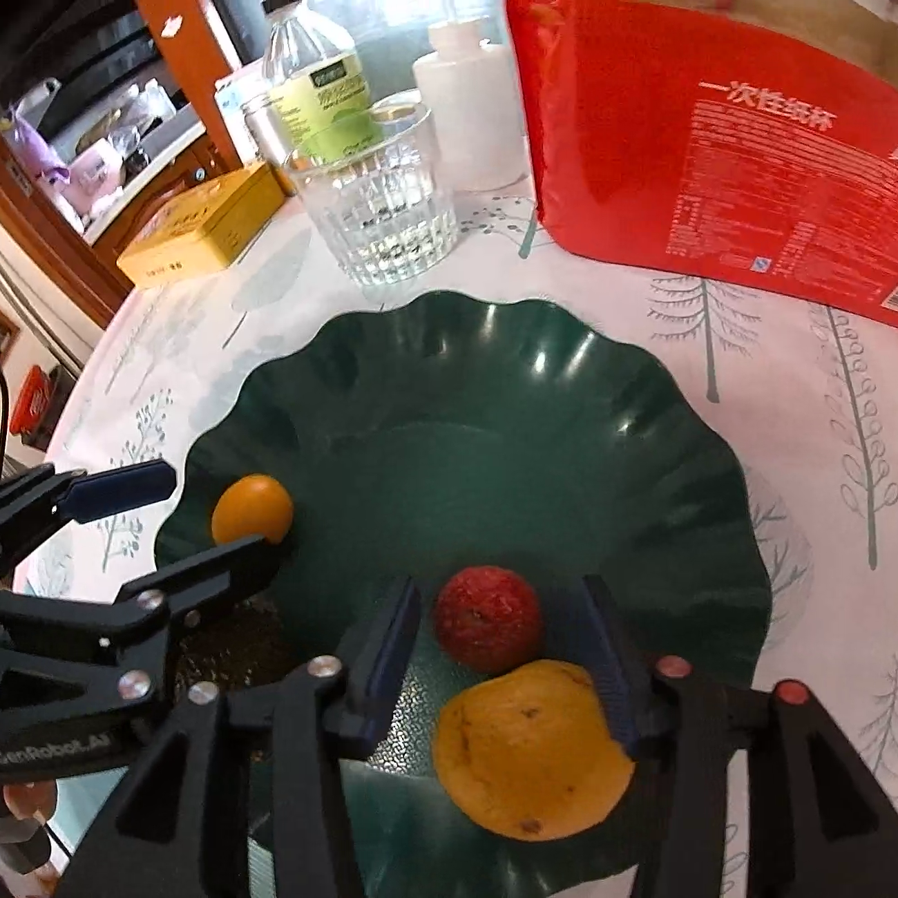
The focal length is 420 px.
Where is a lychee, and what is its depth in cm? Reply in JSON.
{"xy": [489, 619], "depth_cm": 11.4}
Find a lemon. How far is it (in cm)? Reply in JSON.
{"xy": [530, 750], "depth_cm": 8.2}
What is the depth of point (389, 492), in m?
0.161
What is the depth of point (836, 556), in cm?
13.1
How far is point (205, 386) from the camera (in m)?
0.213
